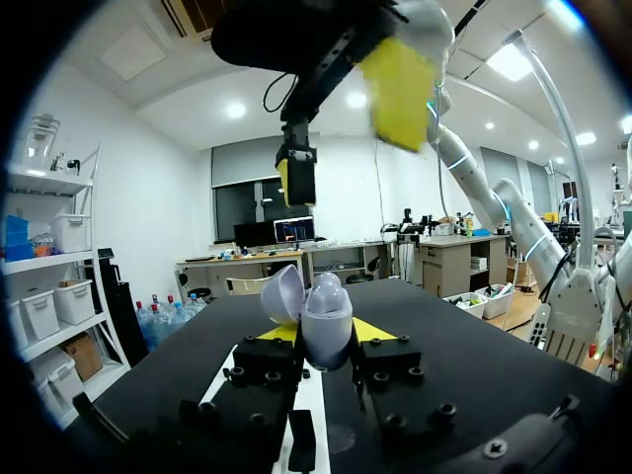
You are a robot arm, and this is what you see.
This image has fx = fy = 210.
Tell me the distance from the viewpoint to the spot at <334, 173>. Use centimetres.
290.1 cm
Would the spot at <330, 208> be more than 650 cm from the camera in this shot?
no
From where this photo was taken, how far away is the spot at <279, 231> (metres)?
2.642 m
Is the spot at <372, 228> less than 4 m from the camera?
yes
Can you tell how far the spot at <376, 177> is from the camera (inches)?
114.4 in
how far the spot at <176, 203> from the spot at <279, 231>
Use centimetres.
151.2 cm
